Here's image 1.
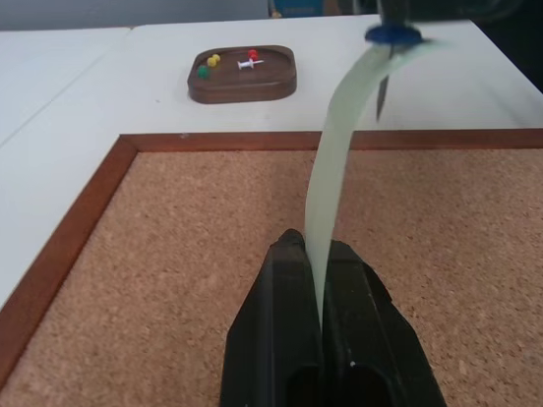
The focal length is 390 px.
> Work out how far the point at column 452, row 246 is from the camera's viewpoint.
Roughly 0.161 m
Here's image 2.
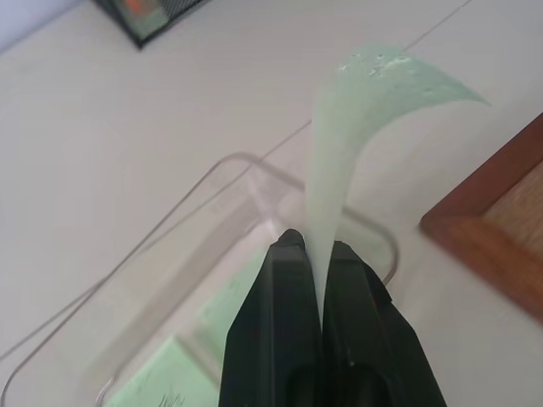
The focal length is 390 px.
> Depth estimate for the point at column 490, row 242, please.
Roughly 0.178 m
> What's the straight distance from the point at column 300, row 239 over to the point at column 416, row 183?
Roughly 0.155 m
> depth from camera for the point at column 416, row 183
Roughly 0.220 m
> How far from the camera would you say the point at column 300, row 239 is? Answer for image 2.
Roughly 0.085 m
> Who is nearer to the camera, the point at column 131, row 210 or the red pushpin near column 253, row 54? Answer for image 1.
The point at column 131, row 210
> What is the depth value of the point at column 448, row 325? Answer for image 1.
Roughly 0.133 m
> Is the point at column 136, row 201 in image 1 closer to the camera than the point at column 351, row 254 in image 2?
No
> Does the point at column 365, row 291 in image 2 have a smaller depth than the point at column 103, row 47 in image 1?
Yes
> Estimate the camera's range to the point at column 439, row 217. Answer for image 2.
Roughly 0.191 m
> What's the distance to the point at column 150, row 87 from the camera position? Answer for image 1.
Roughly 0.344 m
